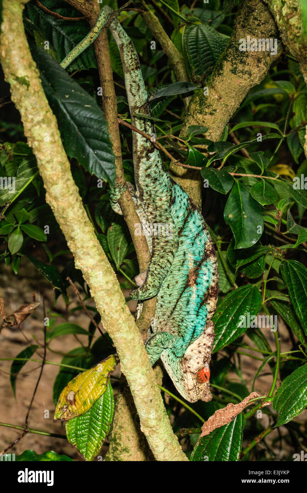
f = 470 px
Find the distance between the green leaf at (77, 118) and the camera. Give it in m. 0.497
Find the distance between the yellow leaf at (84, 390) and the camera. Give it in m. 0.614
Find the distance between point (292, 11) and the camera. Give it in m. 0.522
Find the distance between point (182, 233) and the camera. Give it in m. 0.778
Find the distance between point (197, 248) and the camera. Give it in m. 0.773
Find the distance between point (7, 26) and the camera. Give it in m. 0.428
